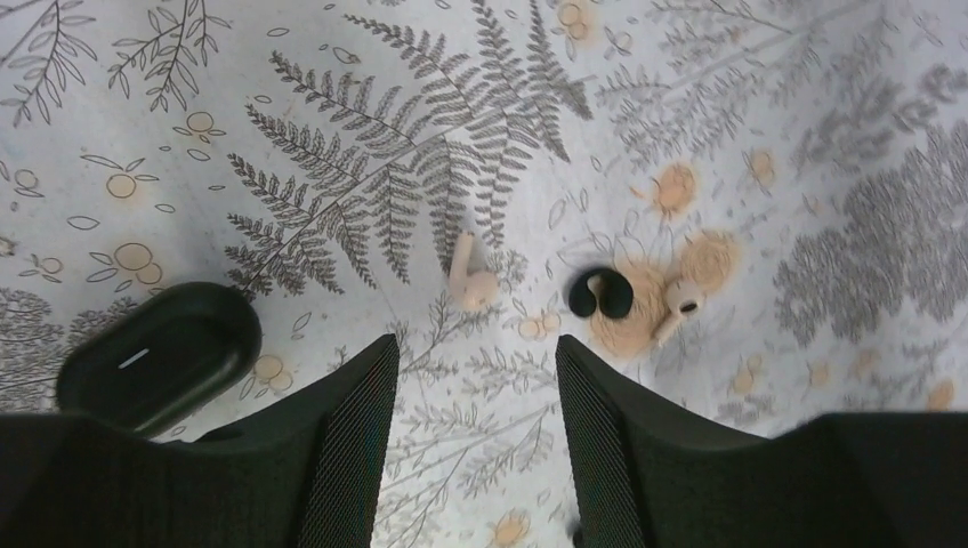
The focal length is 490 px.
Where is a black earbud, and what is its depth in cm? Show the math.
Position in the image: (616, 296)
Edge pixels: (570, 290), (633, 294)
Span in the image = sqrt((633 - 570)^2 + (294 - 290)^2) = 63 px
Actual span: about 2.6 cm
Distance from the camera = focal length * actual span / span in the image = 490 * 2.6 / 63 = 20.2 cm
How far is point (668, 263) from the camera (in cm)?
22.0
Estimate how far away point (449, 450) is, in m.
0.21
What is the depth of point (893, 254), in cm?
25.0
